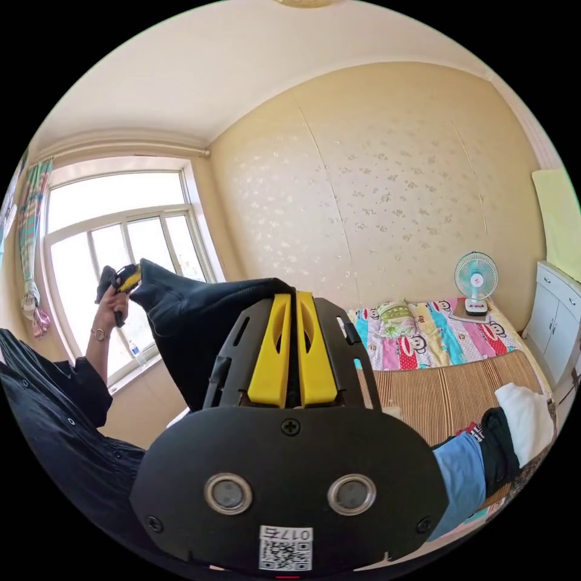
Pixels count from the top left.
### Find the real distance, not the image one, between pixel 192,211 and pixel 341,282.
Close to 1.9 metres.

### Looking at this photo, what's the depth of pixel 158,236?
Approximately 1.5 metres.

### pixel 334,262 vs pixel 427,380, which is further away
I think pixel 334,262.

### Which object, pixel 192,211 or pixel 414,341, has more distance to the camera?
It would be pixel 192,211.

### Measure the straight-line distance from pixel 349,284 to pixel 414,341.
roughly 0.8 metres

### Estimate how far from the lens pixel 341,282 is.
I'd estimate 1.6 metres.

### Along the viewing direction, how far away is pixel 349,284?
The depth is 1.5 metres.

